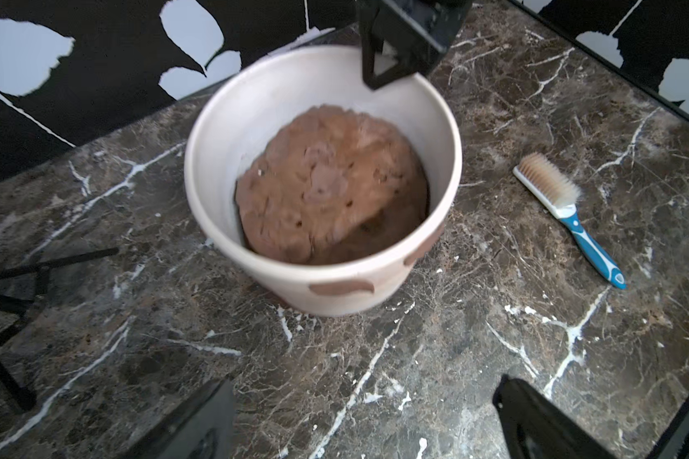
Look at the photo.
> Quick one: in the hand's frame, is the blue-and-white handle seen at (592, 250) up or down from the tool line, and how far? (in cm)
Down by 8.9 cm
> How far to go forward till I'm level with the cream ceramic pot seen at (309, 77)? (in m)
0.235 m
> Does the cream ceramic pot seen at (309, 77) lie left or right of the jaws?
Left
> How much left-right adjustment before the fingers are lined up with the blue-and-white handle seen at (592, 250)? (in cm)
Right by 29.0 cm
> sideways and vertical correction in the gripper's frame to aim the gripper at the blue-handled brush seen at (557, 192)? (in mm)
Right by 251 mm, down by 30 mm
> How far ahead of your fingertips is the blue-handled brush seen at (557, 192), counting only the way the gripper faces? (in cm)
28.2 cm
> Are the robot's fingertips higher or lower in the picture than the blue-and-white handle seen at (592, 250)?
Lower
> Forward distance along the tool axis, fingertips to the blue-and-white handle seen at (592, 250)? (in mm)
242 mm
